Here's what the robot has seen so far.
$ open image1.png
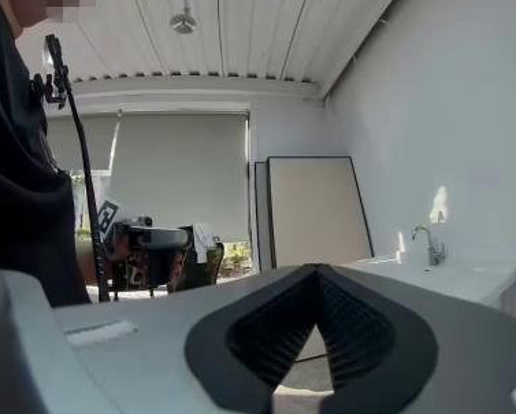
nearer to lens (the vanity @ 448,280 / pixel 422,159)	The vanity @ 448,280.
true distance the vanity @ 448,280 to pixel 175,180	9.1 feet.
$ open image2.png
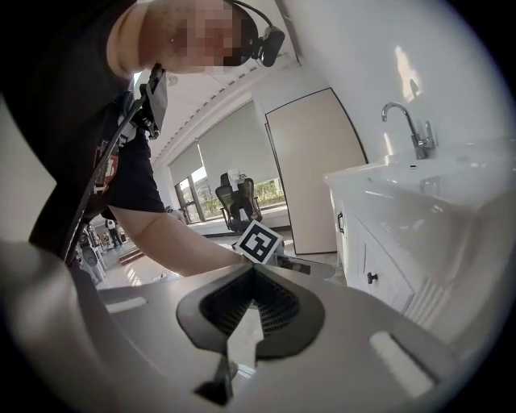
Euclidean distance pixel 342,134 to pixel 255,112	5.6 feet.
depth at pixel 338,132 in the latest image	3.4 feet.
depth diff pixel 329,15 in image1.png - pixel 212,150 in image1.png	-4.4 feet.
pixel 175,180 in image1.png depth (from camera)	8.5 feet.
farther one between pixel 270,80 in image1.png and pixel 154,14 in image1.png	Pixel 270,80 in image1.png.
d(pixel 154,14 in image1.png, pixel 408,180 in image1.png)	8.7 feet.
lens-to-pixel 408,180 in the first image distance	4.0 feet.
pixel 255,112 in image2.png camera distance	6.8 feet.
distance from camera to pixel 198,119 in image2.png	7.6 feet.
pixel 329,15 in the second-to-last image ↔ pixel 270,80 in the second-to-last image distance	4.0 feet.
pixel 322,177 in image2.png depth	3.8 feet.
